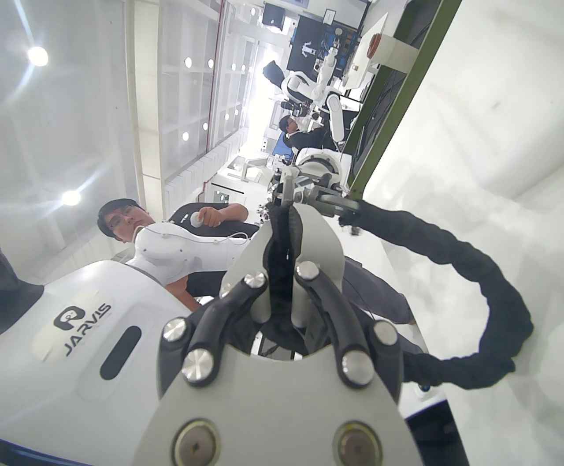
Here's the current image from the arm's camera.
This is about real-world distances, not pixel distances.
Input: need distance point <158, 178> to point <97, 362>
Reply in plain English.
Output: Point <158, 178> and point <97, 362> sit about 509 centimeters from each other.
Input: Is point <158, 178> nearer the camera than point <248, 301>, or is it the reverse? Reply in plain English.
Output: Looking at point <158, 178> and point <248, 301>, what sits nearer the lens is point <248, 301>.
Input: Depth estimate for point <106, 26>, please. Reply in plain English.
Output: The camera depth at point <106, 26> is 269 centimeters.
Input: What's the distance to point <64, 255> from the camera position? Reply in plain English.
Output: Relative to the camera, point <64, 255> sits at a depth of 318 centimeters.
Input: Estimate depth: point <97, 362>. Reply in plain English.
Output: Looking through the camera, point <97, 362> is about 24 centimeters away.
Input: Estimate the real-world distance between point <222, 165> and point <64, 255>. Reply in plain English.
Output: The direct distance between point <222, 165> and point <64, 255> works out to 431 centimeters.
